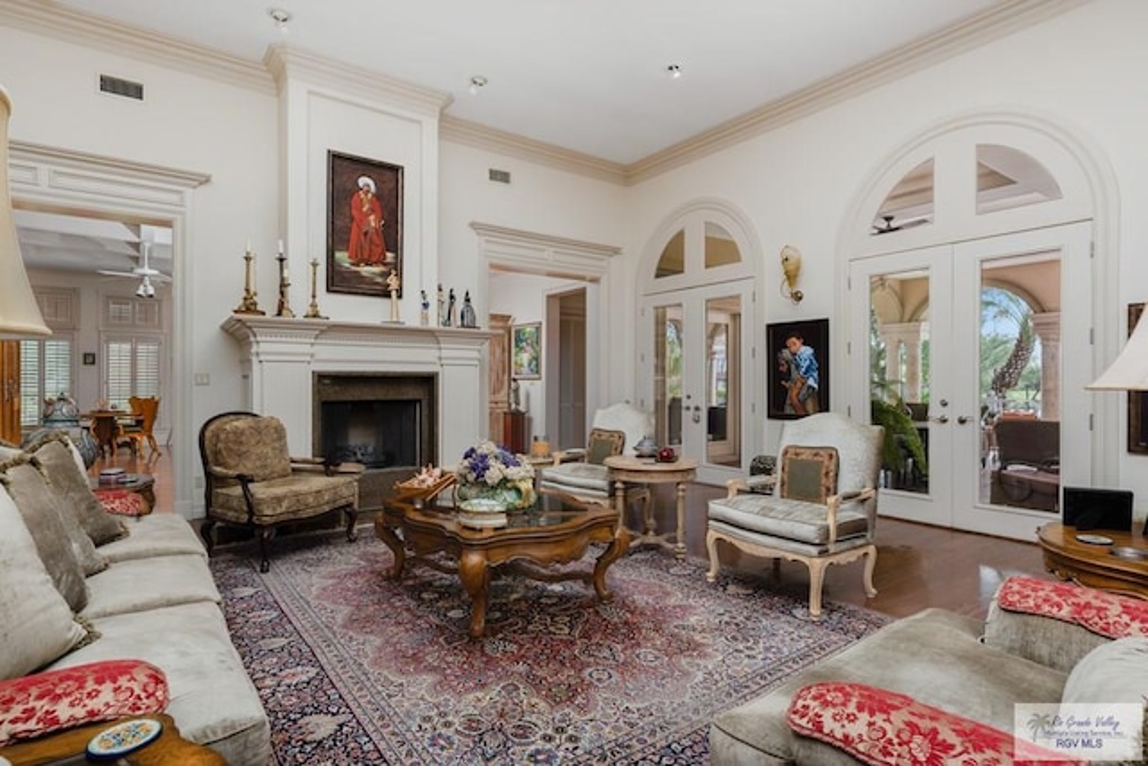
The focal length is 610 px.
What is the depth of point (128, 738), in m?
1.082
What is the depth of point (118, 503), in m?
3.264
